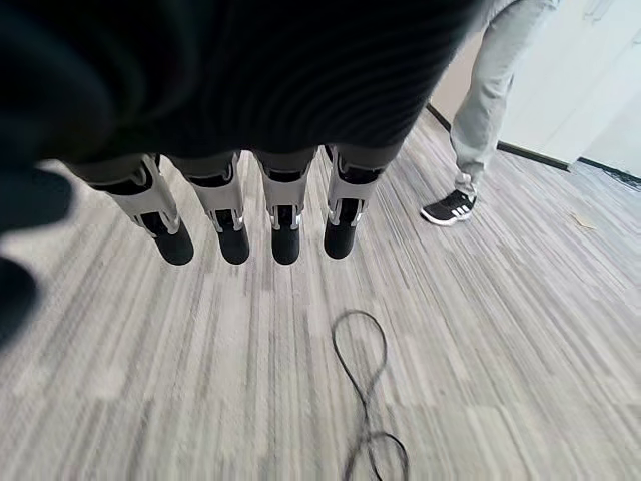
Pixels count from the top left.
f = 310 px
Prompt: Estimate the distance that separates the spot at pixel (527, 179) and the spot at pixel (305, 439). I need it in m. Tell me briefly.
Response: The distance of the spot at pixel (527, 179) from the spot at pixel (305, 439) is about 1.800m.

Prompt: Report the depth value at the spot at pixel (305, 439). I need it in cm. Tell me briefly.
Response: The range from the camera to the spot at pixel (305, 439) is 48.7cm.

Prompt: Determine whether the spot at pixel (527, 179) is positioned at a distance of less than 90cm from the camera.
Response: no

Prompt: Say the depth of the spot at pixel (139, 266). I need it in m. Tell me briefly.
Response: The camera is separated from the spot at pixel (139, 266) by 0.638m.

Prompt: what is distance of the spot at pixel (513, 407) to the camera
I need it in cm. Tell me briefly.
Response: In camera coordinates, the spot at pixel (513, 407) has a depth of 62.6cm.

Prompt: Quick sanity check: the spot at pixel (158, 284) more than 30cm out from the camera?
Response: yes

